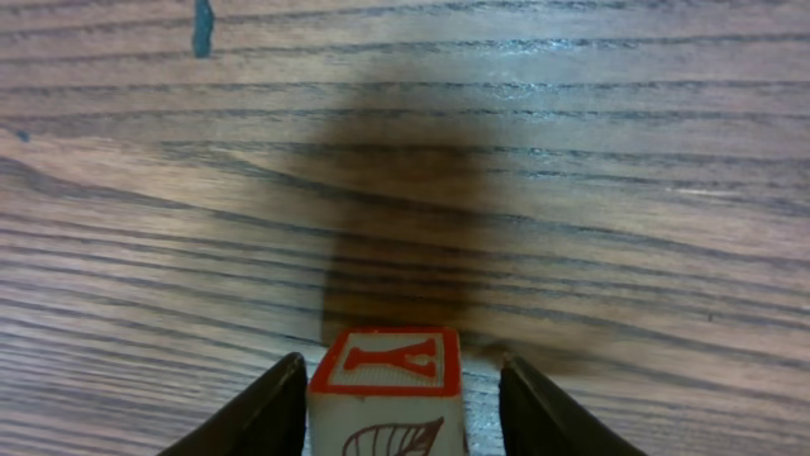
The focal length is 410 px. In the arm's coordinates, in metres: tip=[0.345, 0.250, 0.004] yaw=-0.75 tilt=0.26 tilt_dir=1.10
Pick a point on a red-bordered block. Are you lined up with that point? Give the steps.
Red-bordered block: at (384, 361)
Going straight down, the gripper lands at: (400, 376)
Gap right in the picture ≈ -0.003 m
Gap up in the picture ≈ 0.009 m
Picture right, in the arm's axes = (cos(yaw), sin(yaw)) = (cos(-0.75), sin(-0.75)) = (0.732, -0.682)
Picture up, in the arm's axes = (-sin(yaw), cos(yaw)) = (0.682, 0.732)
Move = gap right × picture right + gap up × picture up = -0.003 × (0.732, -0.682) + 0.009 × (0.682, 0.732) = (0.004, 0.009) m
New position = tip + move = (0.345, 0.250) + (0.004, 0.009) = (0.349, 0.259) m
Distance to move = √(0.004² + 0.009²) = 0.010 m
Lined up (within 0.02 m)? 0.010 < 0.02, so yes
